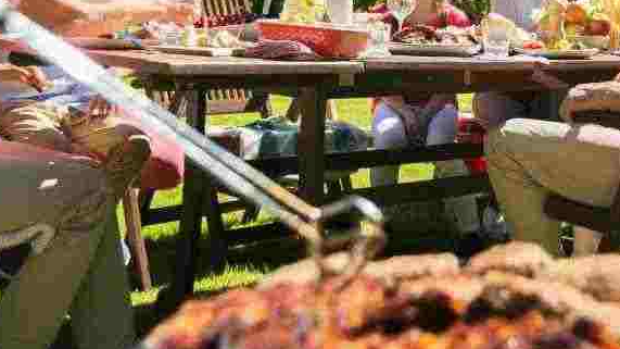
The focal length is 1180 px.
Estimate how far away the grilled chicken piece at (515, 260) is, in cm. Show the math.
Edge pixels: (472, 256), (554, 262)
Actual size ≈ 10.3 cm
Size in the image = √((554 - 472)² + (262 - 256)²) = 82 px
Distance = focal length · actual size / size in the image = 1180 · 10.3 / 82 = 148.2 cm
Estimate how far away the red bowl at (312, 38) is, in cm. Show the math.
Edge pixels: (258, 35), (367, 43)
Actual size ≈ 34.6 cm
Size in the image = √((367 - 258)² + (43 - 35)²) = 109 px
Distance = focal length · actual size / size in the image = 1180 · 34.6 / 109 = 374.6 cm
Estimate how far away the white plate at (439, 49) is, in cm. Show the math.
Edge pixels: (388, 48), (478, 51)
Actual size ≈ 31.8 cm
Size in the image = √((478 - 388)² + (51 - 48)²) = 90 px
Distance = focal length · actual size / size in the image = 1180 · 31.8 / 90 = 416.9 cm
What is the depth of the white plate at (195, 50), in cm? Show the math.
Edge pixels: (145, 48), (233, 51)
Actual size ≈ 27.7 cm
Size in the image = √((233 - 145)² + (51 - 48)²) = 88 px
Distance = focal length · actual size / size in the image = 1180 · 27.7 / 88 = 371.4 cm
